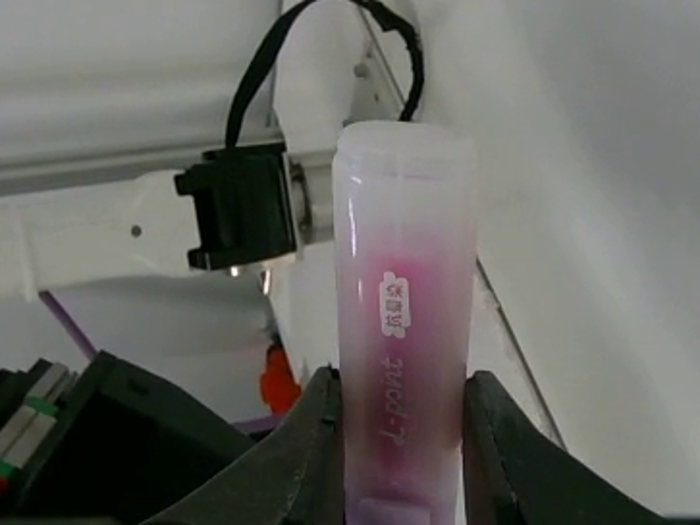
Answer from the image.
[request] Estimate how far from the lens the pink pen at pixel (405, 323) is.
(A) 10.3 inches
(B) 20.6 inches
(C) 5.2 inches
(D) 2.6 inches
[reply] (C)
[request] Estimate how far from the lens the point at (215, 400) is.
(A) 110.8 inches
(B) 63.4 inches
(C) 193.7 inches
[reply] (B)
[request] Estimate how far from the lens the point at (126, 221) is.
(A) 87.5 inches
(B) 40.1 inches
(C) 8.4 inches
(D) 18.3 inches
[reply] (D)
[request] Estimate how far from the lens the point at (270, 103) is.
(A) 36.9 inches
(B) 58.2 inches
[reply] (A)
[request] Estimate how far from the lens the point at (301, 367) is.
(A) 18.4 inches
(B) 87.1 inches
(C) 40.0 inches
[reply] (C)
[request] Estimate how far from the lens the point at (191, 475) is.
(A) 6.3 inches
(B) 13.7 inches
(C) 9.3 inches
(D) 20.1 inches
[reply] (C)
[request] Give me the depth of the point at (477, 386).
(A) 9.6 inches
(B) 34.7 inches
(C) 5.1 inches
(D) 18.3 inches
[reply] (C)
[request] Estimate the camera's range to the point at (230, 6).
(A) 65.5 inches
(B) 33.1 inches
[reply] (B)
